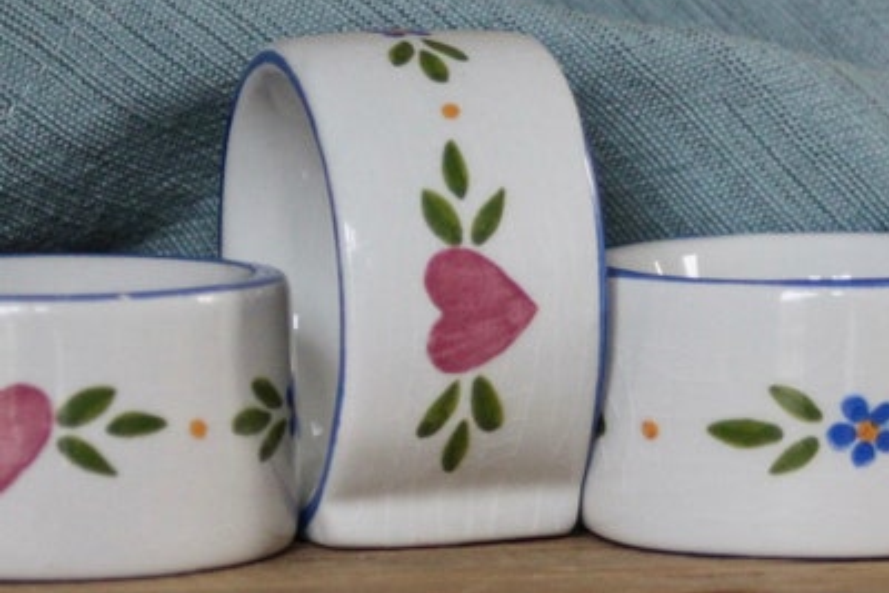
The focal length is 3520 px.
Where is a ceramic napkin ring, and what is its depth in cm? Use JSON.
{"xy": [427, 280], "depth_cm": 33.2}
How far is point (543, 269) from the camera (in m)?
0.337
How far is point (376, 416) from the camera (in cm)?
33.4
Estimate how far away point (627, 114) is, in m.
0.369
